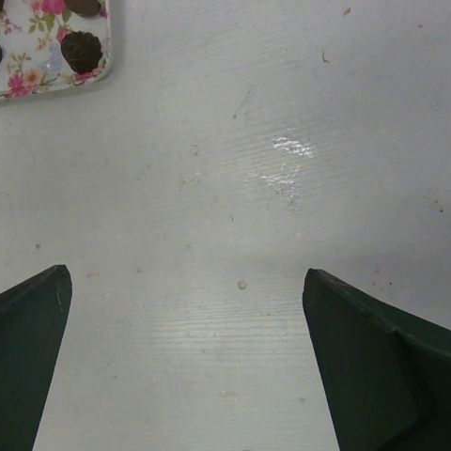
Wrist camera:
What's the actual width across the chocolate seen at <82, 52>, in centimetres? 2.8cm
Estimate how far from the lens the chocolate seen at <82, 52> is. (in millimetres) 290mm
